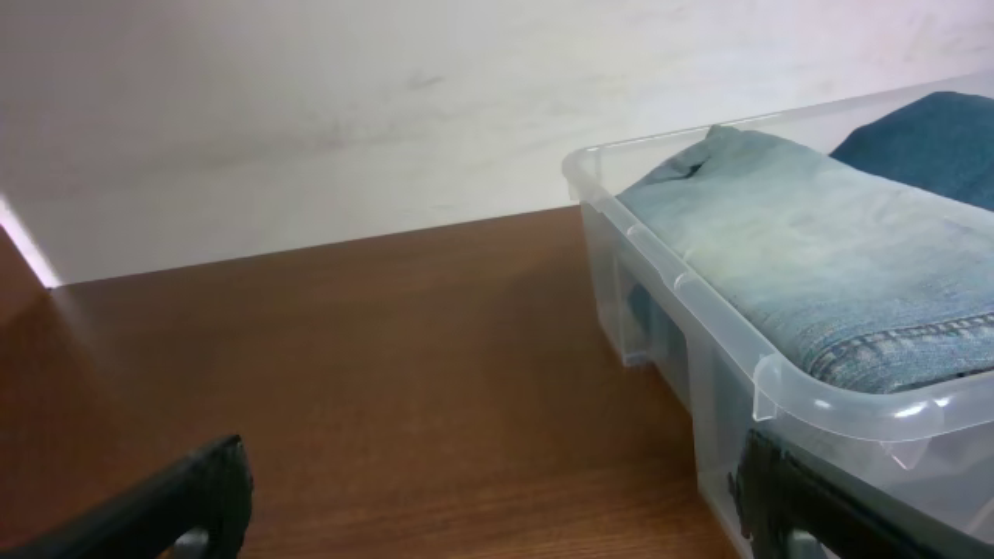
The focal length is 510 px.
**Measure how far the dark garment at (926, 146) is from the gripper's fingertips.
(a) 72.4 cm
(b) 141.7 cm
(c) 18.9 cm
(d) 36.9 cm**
(d) 36.9 cm

